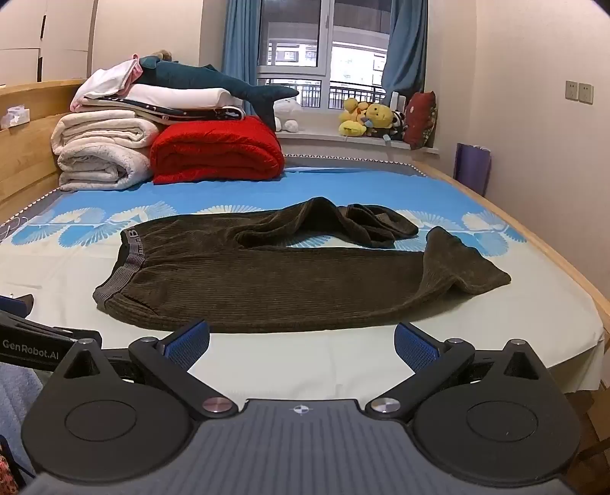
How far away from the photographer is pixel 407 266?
61.0 cm

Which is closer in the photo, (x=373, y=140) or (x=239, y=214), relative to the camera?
(x=239, y=214)

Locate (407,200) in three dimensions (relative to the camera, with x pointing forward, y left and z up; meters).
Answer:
(1.041, -0.406, 0.218)

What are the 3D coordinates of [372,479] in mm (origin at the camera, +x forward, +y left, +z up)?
(36, -12, -38)

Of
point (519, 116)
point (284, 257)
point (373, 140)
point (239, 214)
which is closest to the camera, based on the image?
point (284, 257)

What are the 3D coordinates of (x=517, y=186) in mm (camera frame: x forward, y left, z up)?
(1137, -1114, 360)

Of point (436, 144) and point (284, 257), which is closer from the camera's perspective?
point (284, 257)

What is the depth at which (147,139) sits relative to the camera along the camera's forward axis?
103.5 centimetres

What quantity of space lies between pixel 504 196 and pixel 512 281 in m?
0.974

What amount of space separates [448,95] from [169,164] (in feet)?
5.336

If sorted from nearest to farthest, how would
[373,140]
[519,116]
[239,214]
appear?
1. [239,214]
2. [519,116]
3. [373,140]

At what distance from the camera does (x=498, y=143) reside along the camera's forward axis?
48.94 inches

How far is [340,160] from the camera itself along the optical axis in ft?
5.078

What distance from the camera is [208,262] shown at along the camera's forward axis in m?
0.578

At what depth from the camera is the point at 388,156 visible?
1.618 metres

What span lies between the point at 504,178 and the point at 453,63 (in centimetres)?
79.8

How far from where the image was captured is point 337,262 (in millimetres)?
615

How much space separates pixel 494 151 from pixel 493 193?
0.247 metres

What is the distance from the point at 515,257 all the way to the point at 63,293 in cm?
117.2

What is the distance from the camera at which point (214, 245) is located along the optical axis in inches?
24.74

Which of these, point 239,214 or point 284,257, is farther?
point 239,214

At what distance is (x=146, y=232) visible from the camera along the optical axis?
2.177 ft

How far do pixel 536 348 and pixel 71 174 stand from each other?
1779 millimetres
